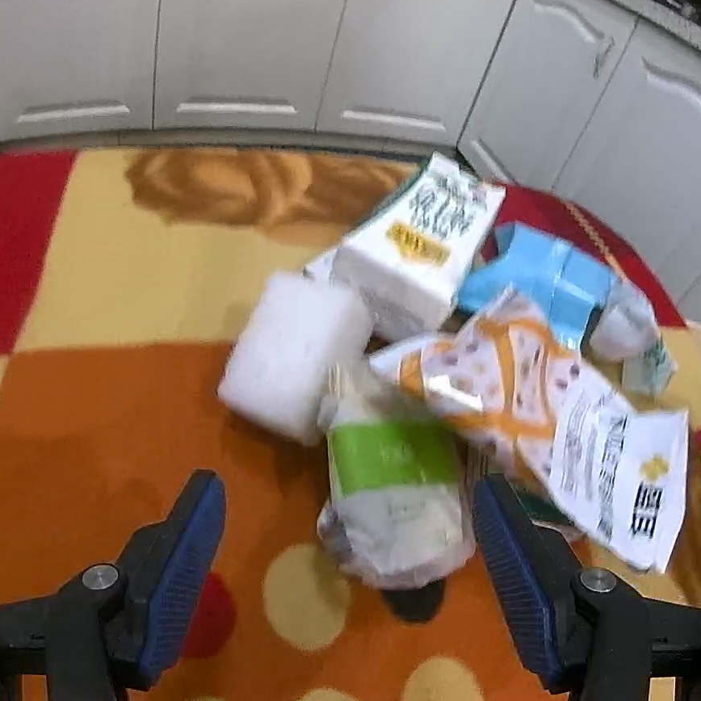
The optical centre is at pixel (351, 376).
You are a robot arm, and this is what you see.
Prompt: What are the camera-frame x, y, z coordinates of the blue wrapper, in millimetres? The axes are x right, y down, z forward.
Response: (96, -40, 222)

